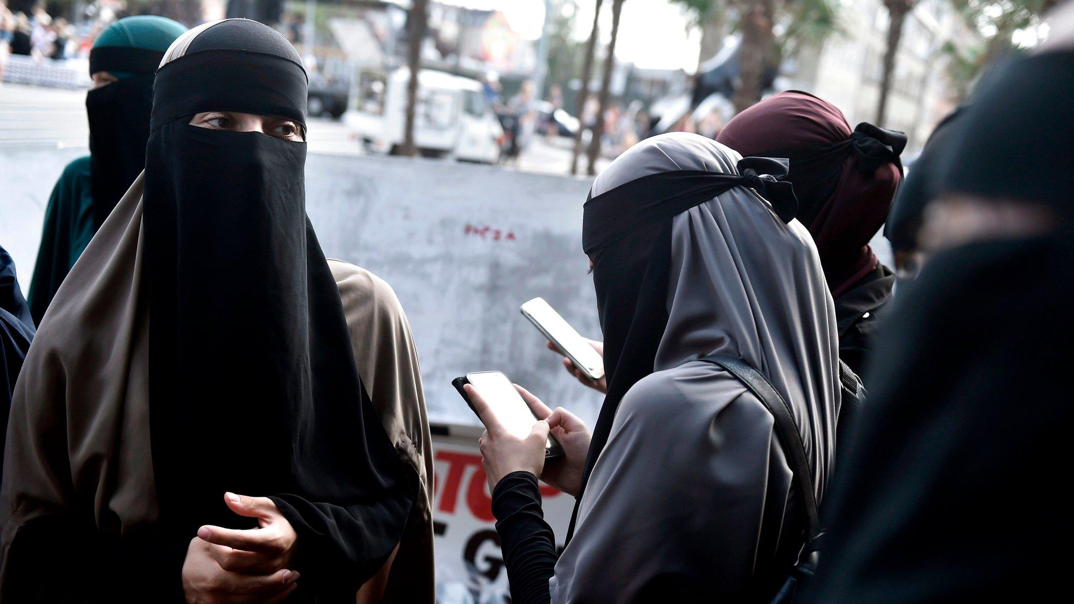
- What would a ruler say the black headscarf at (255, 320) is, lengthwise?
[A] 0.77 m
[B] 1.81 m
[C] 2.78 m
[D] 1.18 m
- A
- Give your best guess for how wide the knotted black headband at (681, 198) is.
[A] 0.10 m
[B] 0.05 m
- B
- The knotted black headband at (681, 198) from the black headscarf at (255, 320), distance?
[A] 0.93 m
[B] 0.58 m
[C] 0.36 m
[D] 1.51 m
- B
